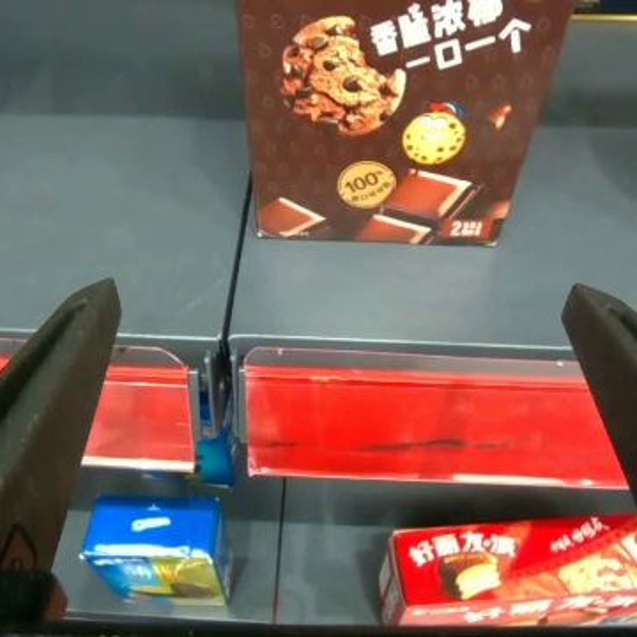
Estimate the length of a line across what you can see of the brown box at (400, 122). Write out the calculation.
Actual size ≈ 9.2 cm
Edge pixels: (248, 122), (537, 122)
Size in pixels = 537 - 248 = 289 px
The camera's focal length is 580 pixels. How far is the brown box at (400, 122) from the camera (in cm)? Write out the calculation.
Distance from the camera = focal length · actual size / size in pixels = 580 · 9.2 / 289 = 18.5 cm
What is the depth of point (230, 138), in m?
0.264
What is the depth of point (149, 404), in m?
0.201
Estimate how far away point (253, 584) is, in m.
0.519
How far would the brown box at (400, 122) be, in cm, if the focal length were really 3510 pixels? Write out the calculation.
Distance from the camera = focal length · actual size / size in pixels = 3510 · 9.2 / 289 = 111.7 cm
